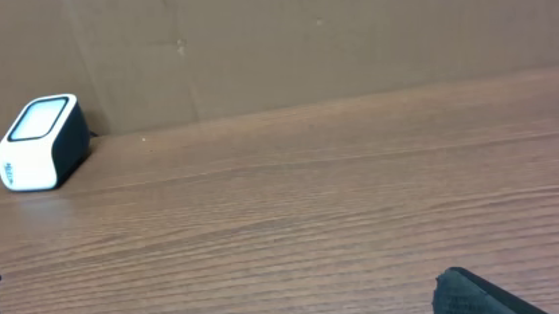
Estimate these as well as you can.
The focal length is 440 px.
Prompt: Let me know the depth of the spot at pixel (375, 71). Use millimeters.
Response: That's 611mm.

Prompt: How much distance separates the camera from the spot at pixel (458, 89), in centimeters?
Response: About 59.3cm.

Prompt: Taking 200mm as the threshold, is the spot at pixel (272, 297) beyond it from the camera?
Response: Yes.

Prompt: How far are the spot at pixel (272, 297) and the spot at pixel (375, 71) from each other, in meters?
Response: I get 0.378m.

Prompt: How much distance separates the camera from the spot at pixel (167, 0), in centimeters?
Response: Its depth is about 56.5cm.

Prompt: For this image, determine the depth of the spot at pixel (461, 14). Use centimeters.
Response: The camera is 57.1cm from the spot at pixel (461, 14).

